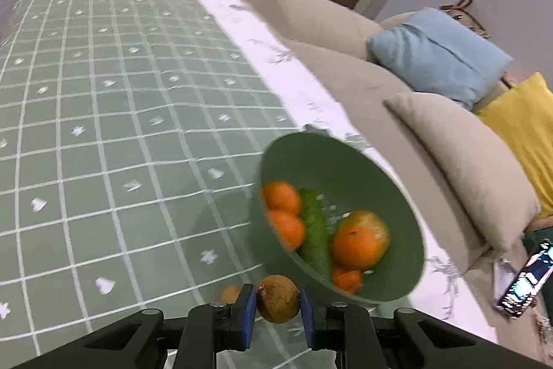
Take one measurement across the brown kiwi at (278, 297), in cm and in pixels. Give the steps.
Real size ≈ 2.4 cm
Edges: (278, 274), (278, 323)
Size in the image = 323 - 274 = 49 px
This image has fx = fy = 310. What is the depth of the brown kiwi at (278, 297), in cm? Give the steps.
Distance = focal length * real size / size in the image = 310 * 2.4 / 49 = 15.2 cm
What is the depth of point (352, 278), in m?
0.293
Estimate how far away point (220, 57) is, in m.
0.501
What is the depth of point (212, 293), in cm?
26.4
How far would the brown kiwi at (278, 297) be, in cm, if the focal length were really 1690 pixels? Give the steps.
Distance = focal length * real size / size in the image = 1690 * 2.4 / 49 = 82.8 cm
